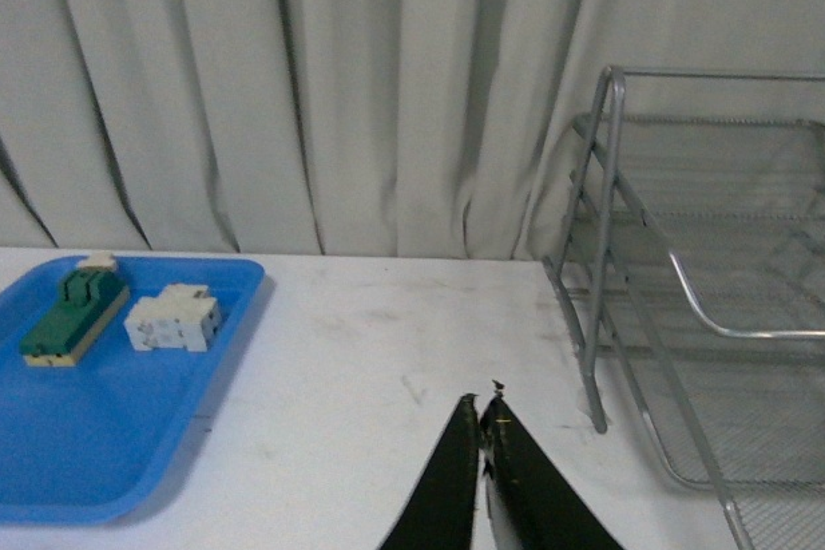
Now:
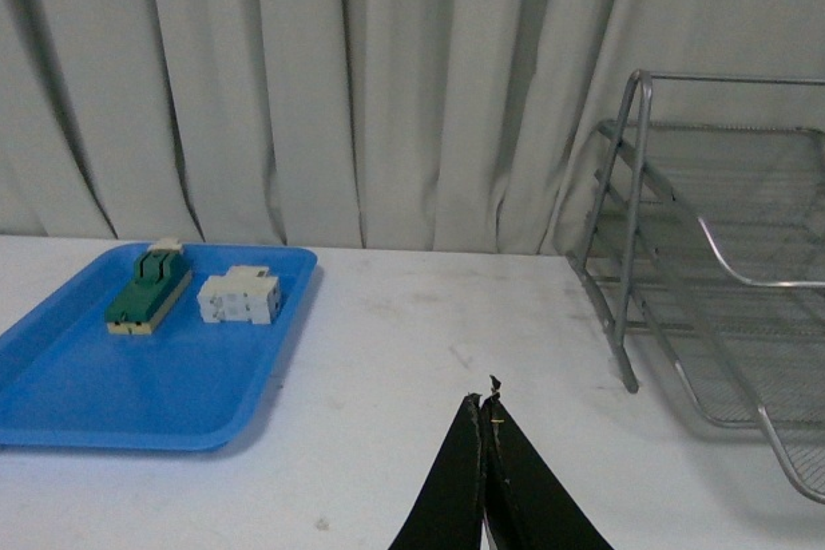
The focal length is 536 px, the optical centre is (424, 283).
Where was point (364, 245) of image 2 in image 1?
[322, 251]
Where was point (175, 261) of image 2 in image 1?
[105, 280]
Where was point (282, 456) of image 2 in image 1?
[199, 520]
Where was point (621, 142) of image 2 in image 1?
[594, 145]
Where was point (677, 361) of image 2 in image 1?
[645, 410]
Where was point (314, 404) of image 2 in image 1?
[243, 452]
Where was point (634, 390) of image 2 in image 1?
[602, 429]
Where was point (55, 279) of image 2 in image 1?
out of view
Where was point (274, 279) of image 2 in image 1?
[212, 300]
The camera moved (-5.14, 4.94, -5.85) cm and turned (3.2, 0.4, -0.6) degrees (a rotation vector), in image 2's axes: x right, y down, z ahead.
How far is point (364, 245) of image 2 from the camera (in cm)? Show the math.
In image 1: (322, 251)
Lens distortion: small
Without the rotation = (322, 251) rotated by (-3.2, -0.4, 0.6) degrees = (318, 280)
Shift in x = 318 - 364 = -46 px
Pixels from centre = 318 - 424 = -106 px
Depth = (focal length · move right - pixels from centre · move ahead) / shift = (536 · (-5.14) - (-106) · (-5.85)) / (-46) = (-2755.04 - 620.1) / (-46) = -3375.14 / (-46) = 73.4 cm
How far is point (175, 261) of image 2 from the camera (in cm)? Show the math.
In image 1: (105, 280)
Lens distortion: small
Without the rotation = (105, 280) rotated by (-3.2, -0.4, 0.6) degrees = (99, 307)
Shift in x = 99 - 175 = -76 px
Pixels from centre = 99 - 424 = -325 px
Depth = (focal length · move right - pixels from centre · move ahead) / shift = (536 · (-5.14) - (-325) · (-5.85)) / (-76) = (-2755.04 - 1901.25) / (-76) = -4656.29 / (-76) = 61.3 cm
